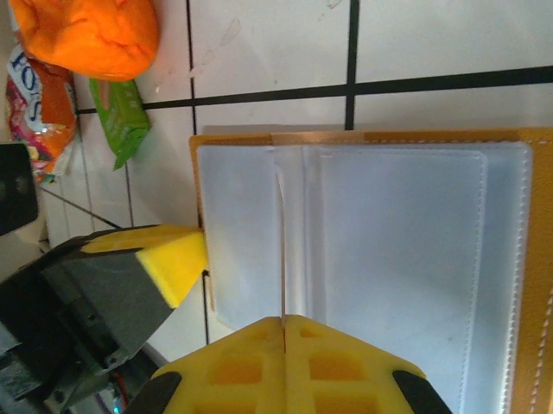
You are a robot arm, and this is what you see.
Operator: camera to the surface at (476, 70) distance pls
In inches, please.
Robot: 4 inches
Operator: In this picture, how far from the camera is the surface at (19, 53), in inches?
Robot: 12 inches
Operator: distance from the surface at (234, 366) to the surface at (225, 60), in inches?
Robot: 5 inches
Operator: Looking at this photo, is the surface at (476, 309) or the surface at (234, 366) farther from where the picture was taken?
Robot: The surface at (476, 309)
Operator: Checking: how far is the surface at (441, 56) from my camera right now, in inches?
Robot: 4 inches
Operator: How far from the camera would you say the surface at (383, 241) is, in inches?
Robot: 4 inches
